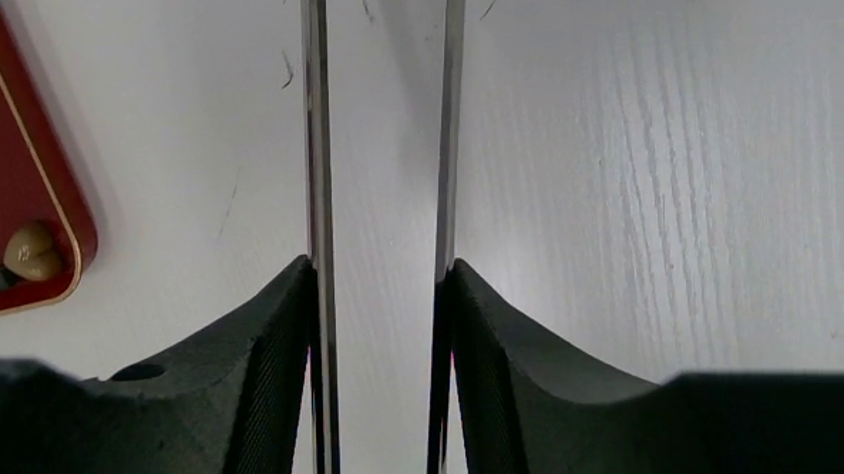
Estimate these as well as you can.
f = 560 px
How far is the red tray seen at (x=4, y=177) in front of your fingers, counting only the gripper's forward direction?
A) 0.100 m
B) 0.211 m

A

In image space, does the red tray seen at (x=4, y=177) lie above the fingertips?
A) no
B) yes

B

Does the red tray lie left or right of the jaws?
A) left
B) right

A

